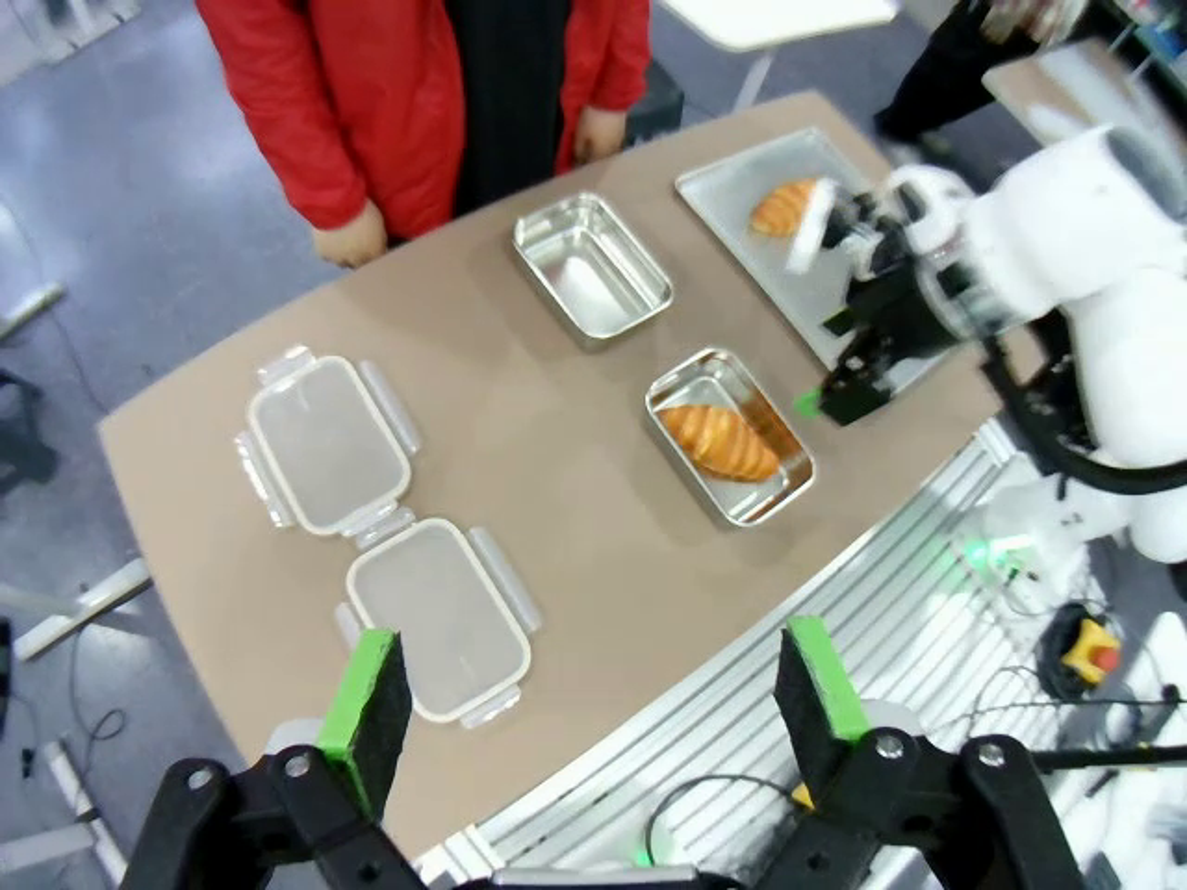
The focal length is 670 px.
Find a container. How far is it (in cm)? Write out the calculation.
Pixel: (714, 379)
Edge pixels: (675, 369), (779, 508)
Size in the image = √((779 - 675)² + (508 - 369)²) = 174 px
True size ≈ 19.2 cm
Depth = focal length · true size / size in the image = 670 · 19.2 / 174 = 73.9 cm
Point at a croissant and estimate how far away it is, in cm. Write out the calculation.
Pixel: (714, 436)
Edge pixels: (687, 406), (756, 482)
Size in the image = √((756 - 687)² + (482 - 406)²) = 103 px
True size ≈ 11.4 cm
Depth = focal length · true size / size in the image = 670 · 11.4 / 103 = 74.2 cm
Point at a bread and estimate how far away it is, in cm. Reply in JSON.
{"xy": [776, 217], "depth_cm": 84.3}
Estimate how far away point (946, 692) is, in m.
0.838
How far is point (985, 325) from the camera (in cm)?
37.8
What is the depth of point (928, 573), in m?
0.891
